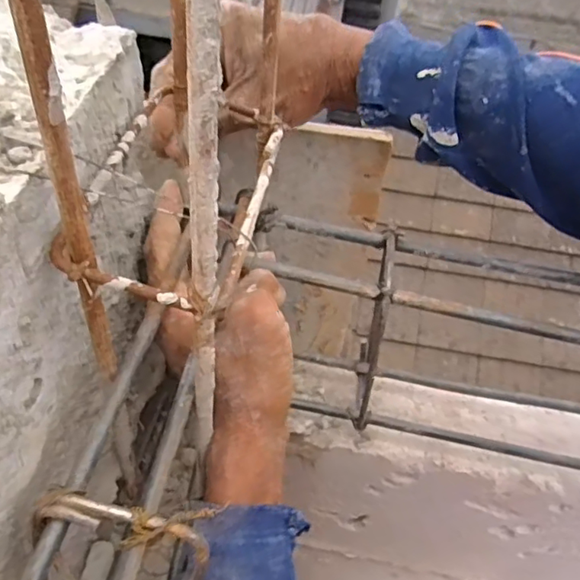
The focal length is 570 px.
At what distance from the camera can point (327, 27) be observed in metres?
0.329

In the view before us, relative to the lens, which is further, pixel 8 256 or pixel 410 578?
pixel 410 578

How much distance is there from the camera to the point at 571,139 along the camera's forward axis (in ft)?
0.977

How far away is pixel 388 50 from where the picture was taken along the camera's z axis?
12.61 inches

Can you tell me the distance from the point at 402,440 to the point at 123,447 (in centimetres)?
21.7

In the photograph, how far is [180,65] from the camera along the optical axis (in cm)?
28.3

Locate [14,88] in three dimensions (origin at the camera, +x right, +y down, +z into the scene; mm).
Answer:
(-105, -77, 215)

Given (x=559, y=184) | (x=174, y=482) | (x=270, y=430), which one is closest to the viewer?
(x=270, y=430)

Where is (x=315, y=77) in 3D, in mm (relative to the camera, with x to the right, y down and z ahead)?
(15, -122, 330)

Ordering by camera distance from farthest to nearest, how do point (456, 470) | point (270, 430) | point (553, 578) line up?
1. point (553, 578)
2. point (456, 470)
3. point (270, 430)

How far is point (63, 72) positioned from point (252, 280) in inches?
5.15

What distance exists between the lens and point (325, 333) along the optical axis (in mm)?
552

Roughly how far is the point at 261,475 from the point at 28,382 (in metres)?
0.122

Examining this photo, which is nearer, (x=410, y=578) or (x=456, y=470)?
(x=456, y=470)

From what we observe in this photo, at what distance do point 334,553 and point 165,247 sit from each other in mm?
401

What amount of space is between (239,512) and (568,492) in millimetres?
281

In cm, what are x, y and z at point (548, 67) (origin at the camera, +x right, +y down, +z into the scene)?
(13.4, -11.6, 30.5)

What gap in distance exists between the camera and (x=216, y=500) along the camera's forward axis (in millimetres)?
267

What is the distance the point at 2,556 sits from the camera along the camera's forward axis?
0.213 metres

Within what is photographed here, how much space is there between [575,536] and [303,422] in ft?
0.810

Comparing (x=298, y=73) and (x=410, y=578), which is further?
(x=410, y=578)

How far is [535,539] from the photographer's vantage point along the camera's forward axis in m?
0.475

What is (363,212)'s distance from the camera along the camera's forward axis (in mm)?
450
